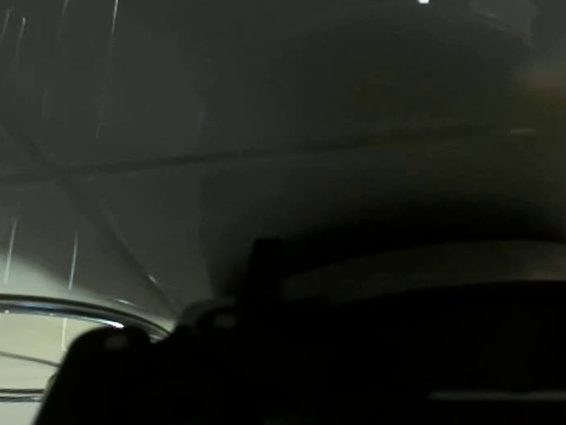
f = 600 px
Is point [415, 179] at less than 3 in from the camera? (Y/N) N
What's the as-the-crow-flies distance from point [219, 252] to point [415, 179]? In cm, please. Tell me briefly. Straight-line distance, point [219, 252] to point [415, 179]: 7 cm.
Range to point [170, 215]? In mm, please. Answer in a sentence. Point [170, 215] lies at roughly 165 mm from the camera.
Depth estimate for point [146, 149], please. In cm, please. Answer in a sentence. The range from the camera to point [146, 149] is 14 cm.
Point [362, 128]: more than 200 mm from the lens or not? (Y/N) N
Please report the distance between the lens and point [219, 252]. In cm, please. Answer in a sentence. Seen from the camera, point [219, 252] lies at a depth of 19 cm.
